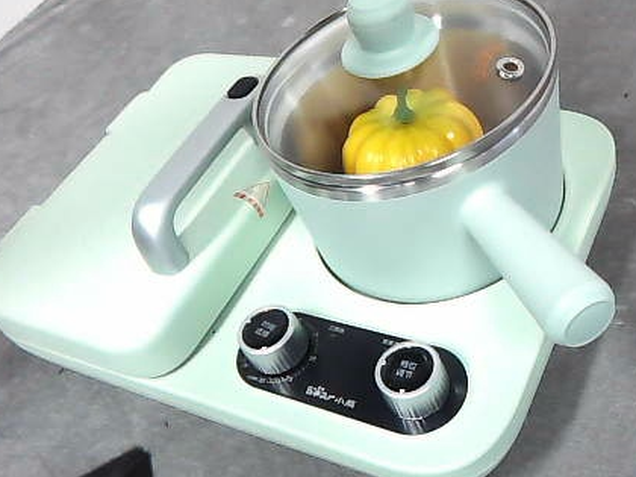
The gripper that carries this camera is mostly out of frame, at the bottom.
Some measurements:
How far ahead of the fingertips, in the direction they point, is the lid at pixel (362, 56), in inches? The forward distance from the fingertips along the gripper's pointing direction to the lid at pixel (362, 56) is 9.3 in.
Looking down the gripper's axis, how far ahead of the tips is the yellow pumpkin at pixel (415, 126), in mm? Along the gripper's pointing direction, the yellow pumpkin at pixel (415, 126) lies ahead of the fingertips by 283 mm.
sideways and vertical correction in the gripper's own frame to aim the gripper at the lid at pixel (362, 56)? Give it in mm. The in-plane displacement from the gripper axis to the lid at pixel (362, 56) amounts to 19 mm to the left and 65 mm up.
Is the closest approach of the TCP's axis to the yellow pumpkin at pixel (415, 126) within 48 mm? Yes
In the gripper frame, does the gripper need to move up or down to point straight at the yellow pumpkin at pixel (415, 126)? To aim directly at the yellow pumpkin at pixel (415, 126), the end effector must shift, in its own frame, up.
